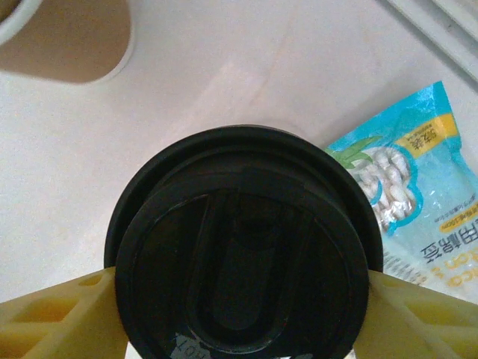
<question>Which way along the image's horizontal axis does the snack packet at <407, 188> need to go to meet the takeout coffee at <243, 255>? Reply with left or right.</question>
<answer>Left.</answer>
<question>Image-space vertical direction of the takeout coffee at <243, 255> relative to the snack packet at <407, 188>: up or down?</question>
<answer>Down.</answer>
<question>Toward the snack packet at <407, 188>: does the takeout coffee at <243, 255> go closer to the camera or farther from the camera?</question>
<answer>Farther.</answer>
